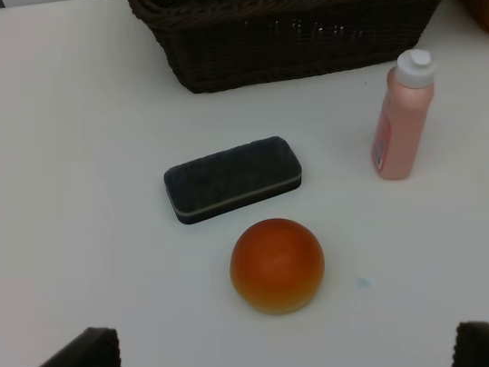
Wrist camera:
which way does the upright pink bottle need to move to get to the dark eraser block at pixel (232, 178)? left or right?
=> left
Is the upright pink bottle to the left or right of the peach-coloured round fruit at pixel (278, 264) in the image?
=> right
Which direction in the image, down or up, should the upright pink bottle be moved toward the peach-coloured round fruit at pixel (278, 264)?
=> down
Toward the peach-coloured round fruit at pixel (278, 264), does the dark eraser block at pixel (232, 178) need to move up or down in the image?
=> down
